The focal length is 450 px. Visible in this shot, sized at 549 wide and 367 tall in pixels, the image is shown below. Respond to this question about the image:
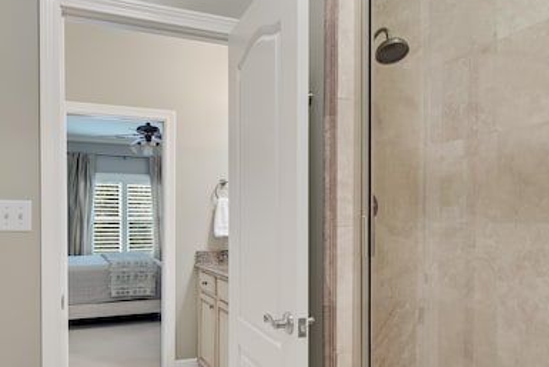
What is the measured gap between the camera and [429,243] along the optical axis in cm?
139

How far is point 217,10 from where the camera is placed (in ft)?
6.97

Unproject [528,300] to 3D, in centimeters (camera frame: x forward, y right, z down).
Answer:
(113, 65, 30)

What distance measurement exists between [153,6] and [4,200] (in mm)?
999

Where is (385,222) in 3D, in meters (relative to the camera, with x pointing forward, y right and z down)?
(1.46, 0.36, 0.13)

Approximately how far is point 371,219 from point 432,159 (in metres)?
0.27

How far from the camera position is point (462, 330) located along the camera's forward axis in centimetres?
134

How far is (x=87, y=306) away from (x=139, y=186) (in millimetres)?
3866

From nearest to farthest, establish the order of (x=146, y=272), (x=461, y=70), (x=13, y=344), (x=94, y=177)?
(x=461, y=70) < (x=13, y=344) < (x=146, y=272) < (x=94, y=177)

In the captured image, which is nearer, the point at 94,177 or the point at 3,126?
the point at 3,126

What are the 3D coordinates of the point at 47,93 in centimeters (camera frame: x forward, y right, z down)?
(177, -88, -34)

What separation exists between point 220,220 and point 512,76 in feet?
9.81

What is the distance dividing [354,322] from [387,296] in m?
0.14

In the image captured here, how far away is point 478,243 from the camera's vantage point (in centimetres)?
130

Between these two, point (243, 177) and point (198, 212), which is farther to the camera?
point (198, 212)

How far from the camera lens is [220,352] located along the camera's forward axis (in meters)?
3.11

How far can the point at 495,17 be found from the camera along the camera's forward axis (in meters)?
1.28

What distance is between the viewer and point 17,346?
1670mm

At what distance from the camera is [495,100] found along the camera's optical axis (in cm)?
127

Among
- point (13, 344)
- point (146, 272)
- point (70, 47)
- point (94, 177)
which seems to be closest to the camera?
point (13, 344)

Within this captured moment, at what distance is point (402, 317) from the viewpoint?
1424 millimetres

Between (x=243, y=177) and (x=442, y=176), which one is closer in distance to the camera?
(x=442, y=176)

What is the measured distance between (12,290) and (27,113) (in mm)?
679
